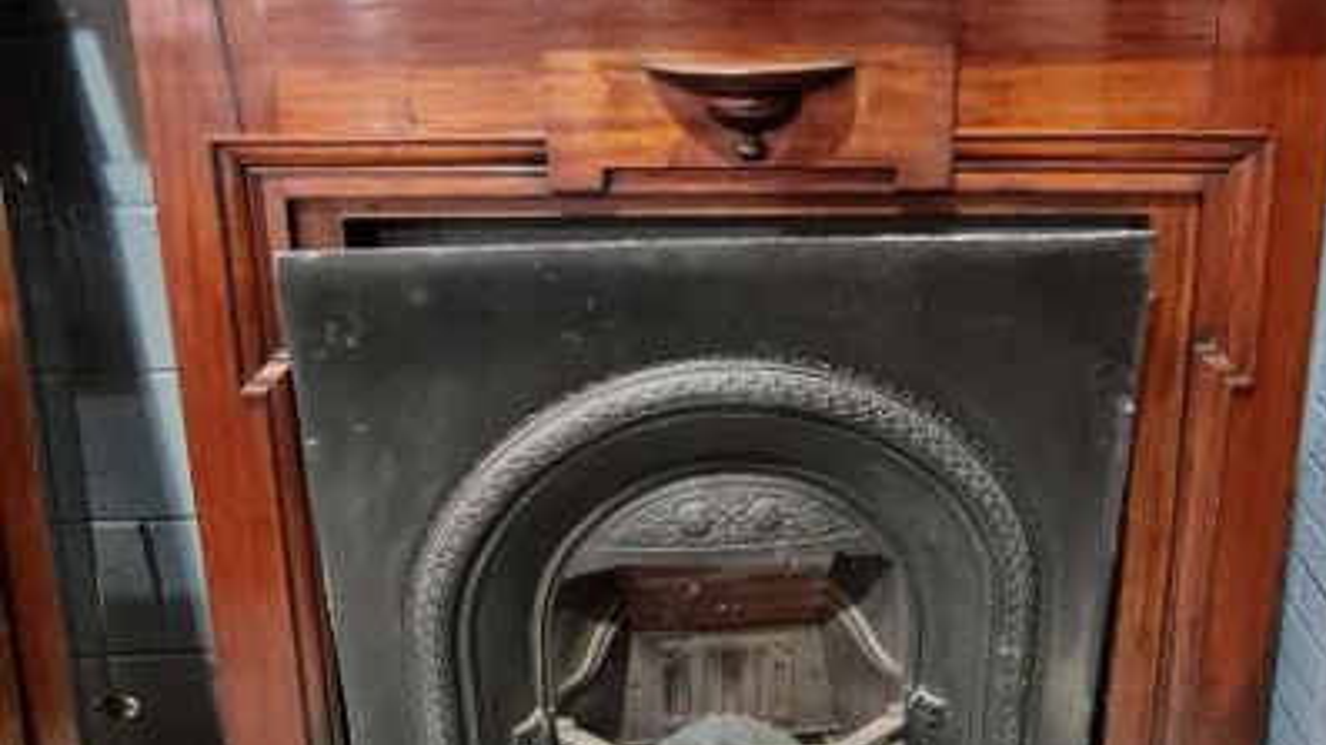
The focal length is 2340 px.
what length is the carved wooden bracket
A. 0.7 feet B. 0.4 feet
A
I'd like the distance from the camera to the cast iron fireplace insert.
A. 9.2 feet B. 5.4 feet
A
